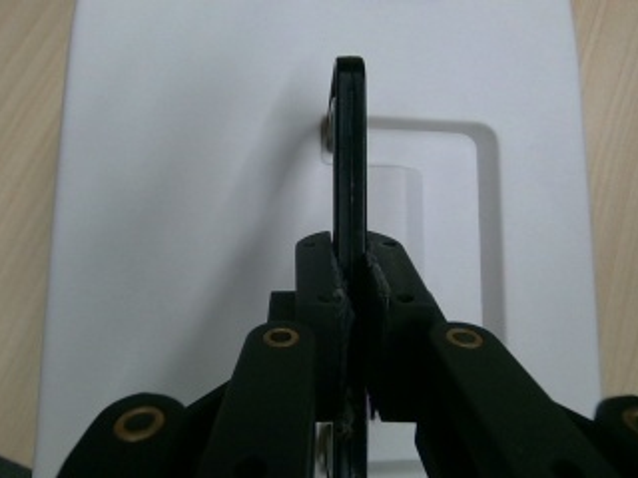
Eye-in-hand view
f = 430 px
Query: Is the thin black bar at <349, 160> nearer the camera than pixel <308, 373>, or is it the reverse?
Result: Pixel <308, 373>.
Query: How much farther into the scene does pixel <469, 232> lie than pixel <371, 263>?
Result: ~91 mm.
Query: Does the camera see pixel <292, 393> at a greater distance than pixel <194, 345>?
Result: No.
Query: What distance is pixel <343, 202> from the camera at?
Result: ~105 mm.
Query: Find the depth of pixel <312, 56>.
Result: ~175 mm.
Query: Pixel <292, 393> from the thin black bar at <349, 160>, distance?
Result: ~62 mm.
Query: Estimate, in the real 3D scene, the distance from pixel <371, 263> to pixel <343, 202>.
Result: ~19 mm.
